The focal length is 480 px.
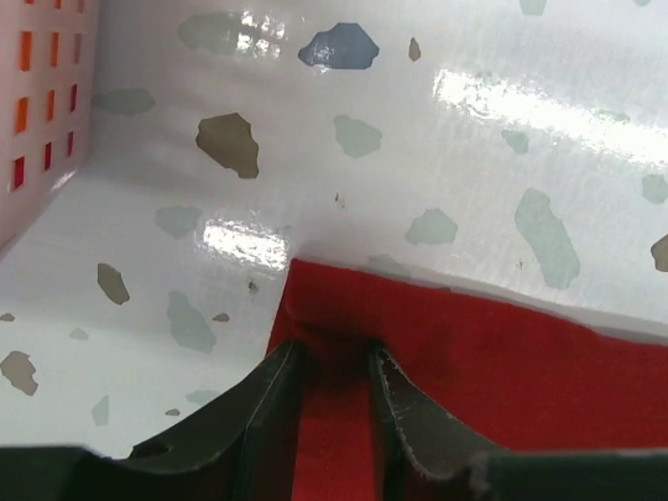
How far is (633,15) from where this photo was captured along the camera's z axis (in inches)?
4.50

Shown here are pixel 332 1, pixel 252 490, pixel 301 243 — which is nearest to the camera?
pixel 252 490

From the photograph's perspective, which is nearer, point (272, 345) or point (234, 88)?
point (234, 88)

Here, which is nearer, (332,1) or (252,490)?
(252,490)

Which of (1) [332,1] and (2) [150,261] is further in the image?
(2) [150,261]

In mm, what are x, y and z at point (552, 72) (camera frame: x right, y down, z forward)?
(55, -45, 120)

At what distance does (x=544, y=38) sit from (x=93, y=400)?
17.6 cm

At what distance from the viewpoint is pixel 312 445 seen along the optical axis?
0.534 feet

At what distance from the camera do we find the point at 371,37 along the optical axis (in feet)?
0.399

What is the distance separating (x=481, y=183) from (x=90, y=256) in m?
0.117

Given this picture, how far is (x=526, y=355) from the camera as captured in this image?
5.60 inches

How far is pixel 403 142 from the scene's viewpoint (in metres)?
0.129

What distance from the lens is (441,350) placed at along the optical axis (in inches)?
5.68

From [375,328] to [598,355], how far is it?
6.8cm

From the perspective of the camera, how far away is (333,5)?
120mm

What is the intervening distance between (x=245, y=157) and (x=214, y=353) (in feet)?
0.209

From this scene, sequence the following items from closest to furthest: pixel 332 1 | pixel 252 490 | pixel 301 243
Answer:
pixel 252 490, pixel 332 1, pixel 301 243

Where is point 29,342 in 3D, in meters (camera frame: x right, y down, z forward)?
(-0.099, 0.030, 0.161)

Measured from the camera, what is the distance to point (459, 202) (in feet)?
0.435

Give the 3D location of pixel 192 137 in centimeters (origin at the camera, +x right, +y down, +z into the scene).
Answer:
(-3.8, -3.0, 13.4)

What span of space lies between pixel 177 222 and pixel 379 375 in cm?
7.4

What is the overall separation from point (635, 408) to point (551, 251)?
0.198ft

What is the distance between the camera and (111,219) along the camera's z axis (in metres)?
0.144
